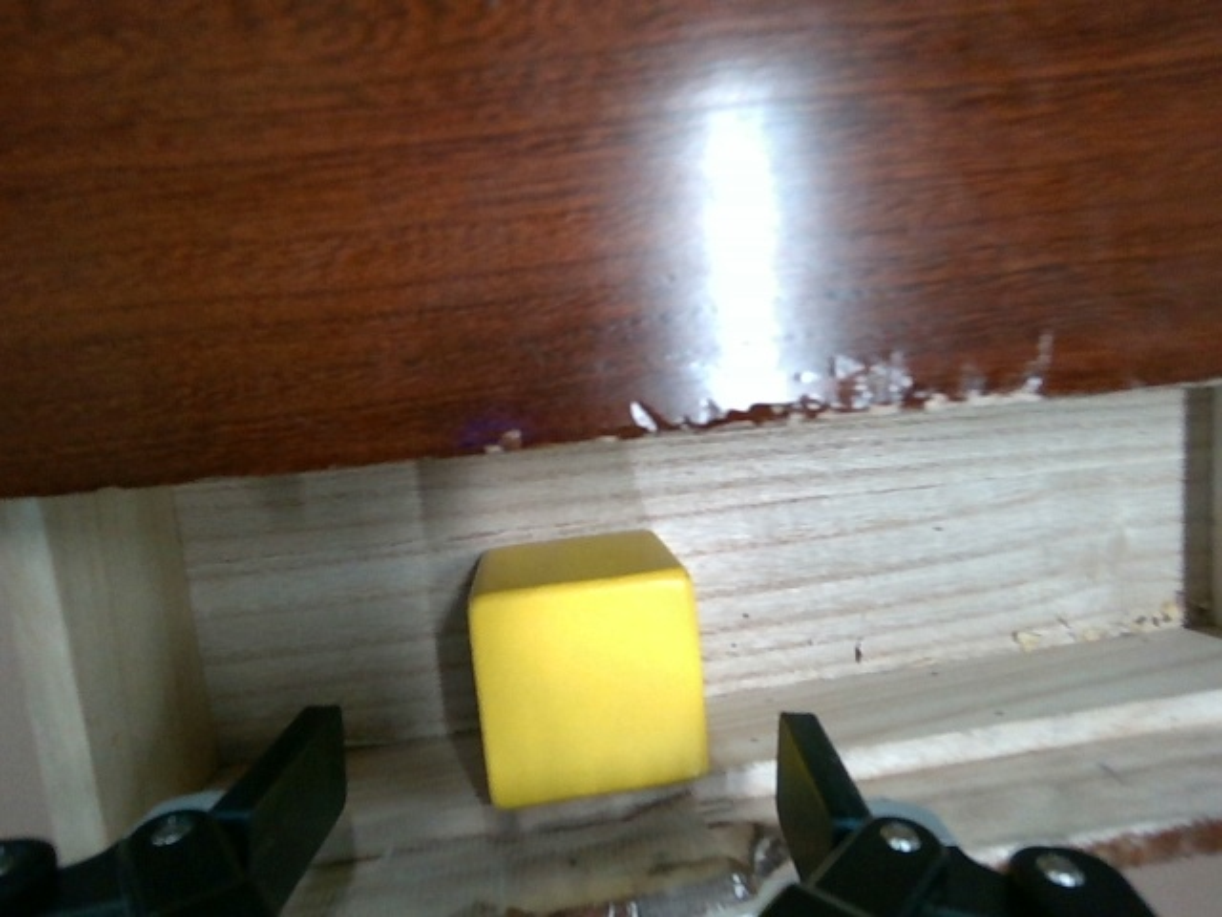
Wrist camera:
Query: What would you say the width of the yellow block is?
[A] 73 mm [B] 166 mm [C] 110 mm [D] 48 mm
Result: D
